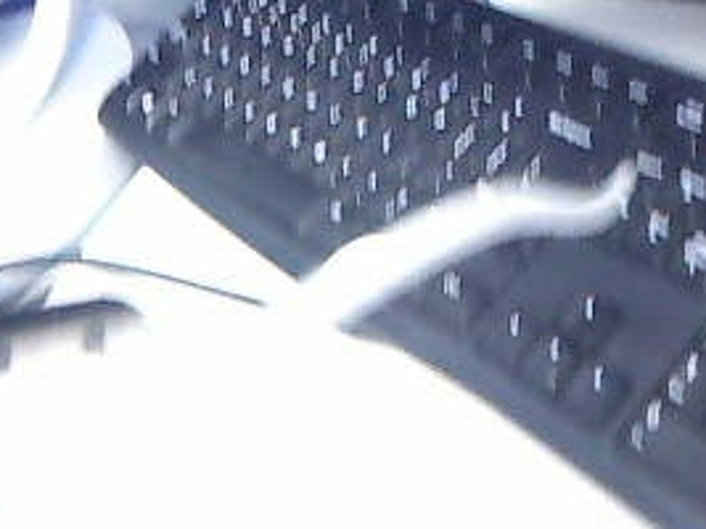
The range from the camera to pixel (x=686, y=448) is 37.0cm.
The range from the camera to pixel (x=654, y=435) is 37.7cm.
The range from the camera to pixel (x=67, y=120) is 66.7cm.
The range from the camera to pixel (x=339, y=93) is 54.1cm.
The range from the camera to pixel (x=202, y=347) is 51.9cm.
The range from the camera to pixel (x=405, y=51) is 53.6cm.
